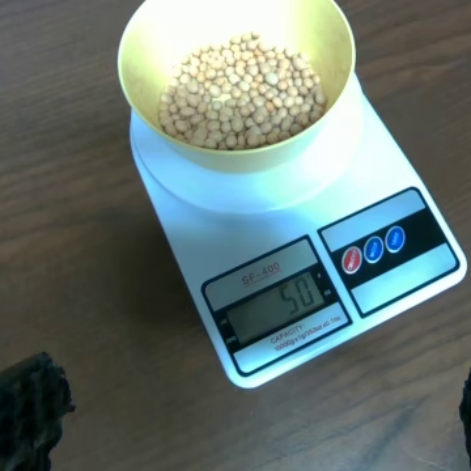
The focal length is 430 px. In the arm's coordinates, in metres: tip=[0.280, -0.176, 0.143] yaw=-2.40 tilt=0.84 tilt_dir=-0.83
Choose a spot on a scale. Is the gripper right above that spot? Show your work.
Scale: pixel (276, 304)
Going straight down, the gripper lands at: (265, 399)
Offset right in the picture ≈ 0.006 m
Offset up in the picture ≈ 0.049 m
Picture right, in the arm's axes = (cos(yaw), sin(yaw)) = (cos(-2.40), sin(-2.40)) = (-0.737, -0.675)
Picture up, in the arm's axes = (-sin(yaw), cos(yaw)) = (0.675, -0.737)
Move = offset right * picture right + offset up * picture up = 0.006 * (-0.737, -0.675) + 0.049 * (0.675, -0.737) = (0.029, -0.040) m
Goal = tip + move = (0.280, -0.176) + (0.029, -0.040) = (0.309, -0.216) m
Length of the move = sqrt(0.029^2 + (-0.040)^2) = 0.049 m
Lined up (within 0.02 m)? 0.049 >= 0.02, so no
